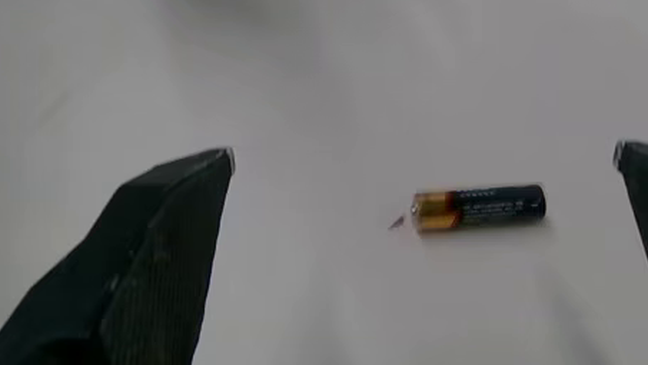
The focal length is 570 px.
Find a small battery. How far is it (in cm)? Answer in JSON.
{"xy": [438, 212], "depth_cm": 20.6}
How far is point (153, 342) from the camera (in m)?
0.066
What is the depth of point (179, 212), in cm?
7.6
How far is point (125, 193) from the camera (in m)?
0.075
